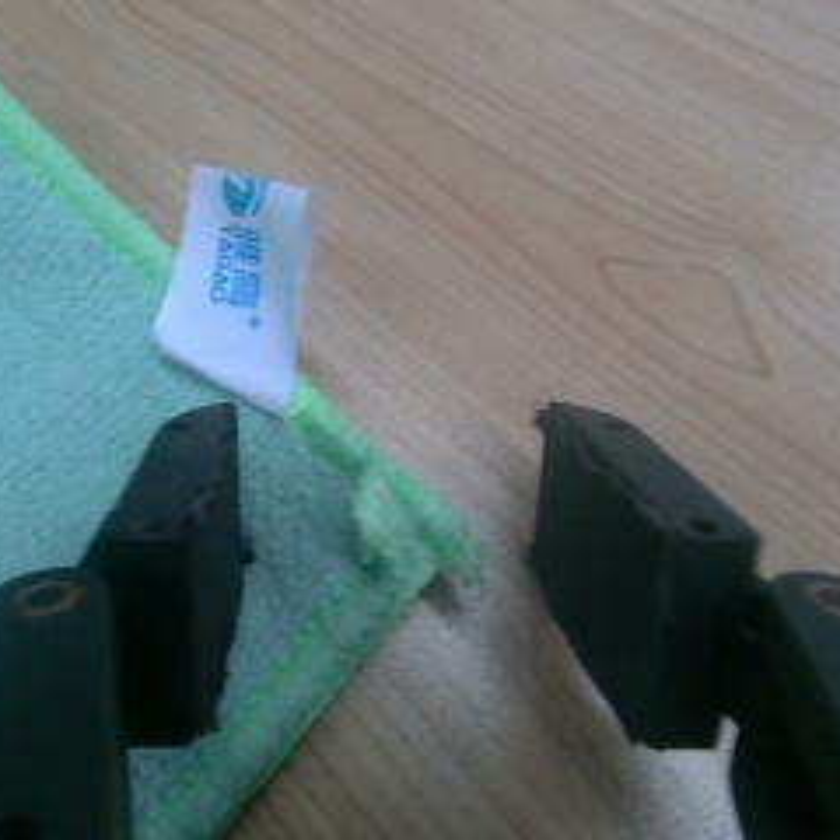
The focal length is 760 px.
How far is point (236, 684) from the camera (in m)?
0.085
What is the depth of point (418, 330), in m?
0.123
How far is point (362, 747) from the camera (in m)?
0.100
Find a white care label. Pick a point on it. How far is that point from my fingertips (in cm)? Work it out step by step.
Where the fingertips would meet: pixel (384, 463), depth ~ 11.2 cm
White care label: pixel (225, 236), depth ~ 9.8 cm
Ahead = object depth - fingertip depth = 9.8 - 11.2 = -1.4 cm
Right of the fingertips ~ -2.2 cm
Down from the fingertips ~ -3.0 cm
Distance = sqrt(ahead**2 + right**2 + down**2) = sqrt((-1.4)**2 + (-2.2)**2 + (-3.0)**2) = 4.0 cm
